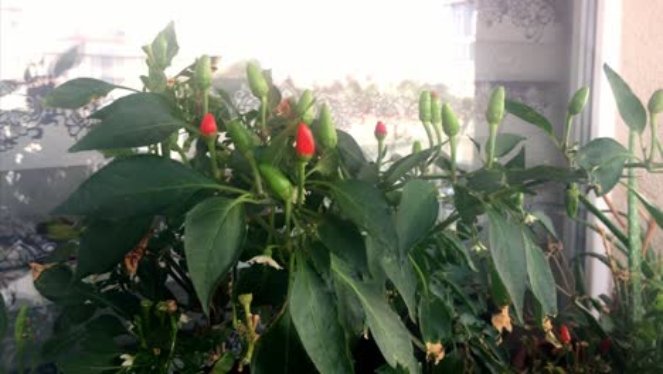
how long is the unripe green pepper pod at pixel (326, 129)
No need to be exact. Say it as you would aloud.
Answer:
two centimetres
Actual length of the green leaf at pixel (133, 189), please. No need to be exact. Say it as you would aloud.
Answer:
seven centimetres
